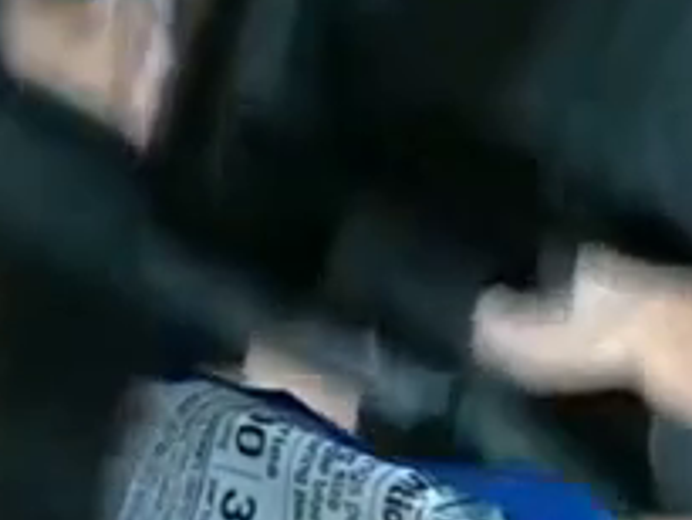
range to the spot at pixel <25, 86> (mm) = 129
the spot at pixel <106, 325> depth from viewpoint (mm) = 128
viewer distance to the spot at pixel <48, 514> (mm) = 127
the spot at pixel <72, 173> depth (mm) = 130
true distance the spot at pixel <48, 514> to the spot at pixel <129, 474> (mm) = 10
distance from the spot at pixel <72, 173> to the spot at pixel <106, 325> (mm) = 17
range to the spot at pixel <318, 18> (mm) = 135
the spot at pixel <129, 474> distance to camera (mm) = 128
